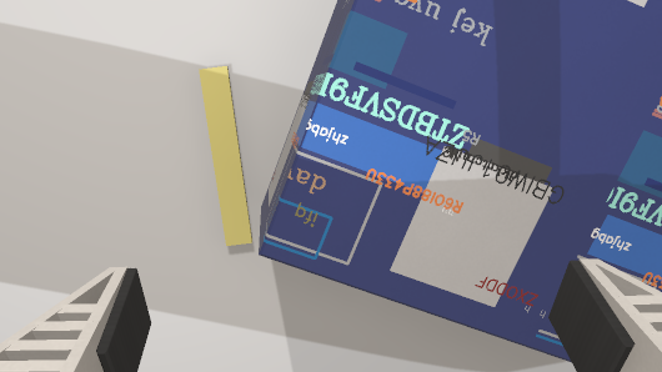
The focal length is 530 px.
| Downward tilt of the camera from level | 78 degrees |
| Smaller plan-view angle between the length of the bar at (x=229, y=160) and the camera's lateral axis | 84 degrees |
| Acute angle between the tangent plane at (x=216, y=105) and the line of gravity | 90 degrees |
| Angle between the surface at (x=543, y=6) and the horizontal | 0 degrees |
